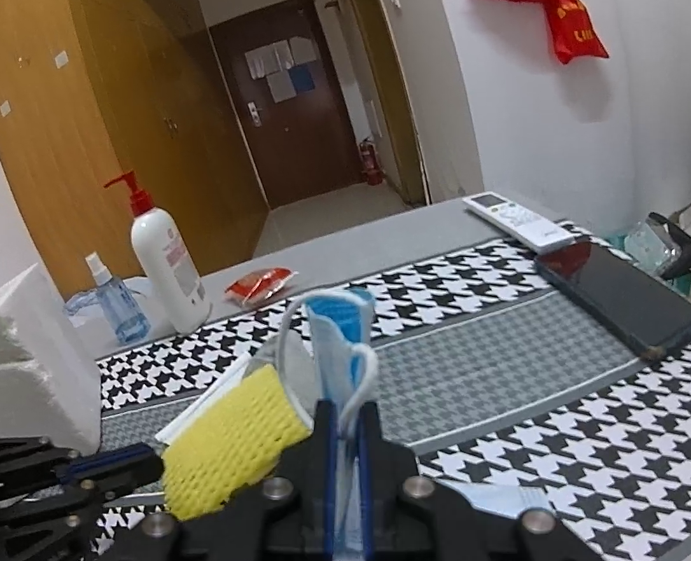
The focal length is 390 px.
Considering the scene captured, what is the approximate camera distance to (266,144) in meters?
3.672

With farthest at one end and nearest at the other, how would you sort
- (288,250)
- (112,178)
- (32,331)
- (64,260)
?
(64,260) → (112,178) → (288,250) → (32,331)

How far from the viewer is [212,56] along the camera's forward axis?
3.116 meters

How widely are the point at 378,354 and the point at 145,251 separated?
271mm

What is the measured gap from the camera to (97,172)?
126.8cm

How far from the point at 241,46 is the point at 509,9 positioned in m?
3.007

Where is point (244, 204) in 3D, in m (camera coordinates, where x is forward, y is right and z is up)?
(3.053, -0.813, 0.623)

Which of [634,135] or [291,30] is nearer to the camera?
[634,135]

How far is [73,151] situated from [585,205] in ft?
6.770

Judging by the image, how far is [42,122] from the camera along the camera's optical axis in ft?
3.710

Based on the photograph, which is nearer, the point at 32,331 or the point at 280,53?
the point at 32,331

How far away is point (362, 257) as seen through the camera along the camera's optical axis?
1.562 feet

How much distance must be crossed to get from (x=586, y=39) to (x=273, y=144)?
315.1cm

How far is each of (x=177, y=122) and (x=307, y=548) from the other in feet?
7.712

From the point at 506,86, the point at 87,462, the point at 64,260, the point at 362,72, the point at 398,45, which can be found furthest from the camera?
the point at 362,72

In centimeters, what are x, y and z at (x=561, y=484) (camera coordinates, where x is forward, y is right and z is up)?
(16.3, 11.6, -10.6)

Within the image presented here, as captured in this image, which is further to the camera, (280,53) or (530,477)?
(280,53)

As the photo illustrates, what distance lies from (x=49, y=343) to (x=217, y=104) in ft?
10.600

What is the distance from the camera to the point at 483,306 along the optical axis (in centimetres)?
32.2

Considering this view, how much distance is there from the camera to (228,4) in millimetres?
3006

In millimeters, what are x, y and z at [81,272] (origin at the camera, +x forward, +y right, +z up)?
(1439, -1162, 58)

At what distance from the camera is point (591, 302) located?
0.265 m

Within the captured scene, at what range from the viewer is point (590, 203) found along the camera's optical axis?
1.359 metres
